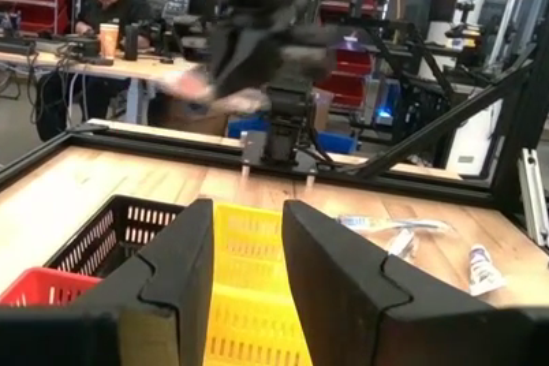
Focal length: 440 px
how far r the fingers from the yellow basket near (256, 358)
Report lengths in m. Answer in a sentence. -> The yellow basket near (256, 358) sits 0.268 meters from the gripper's fingertips.
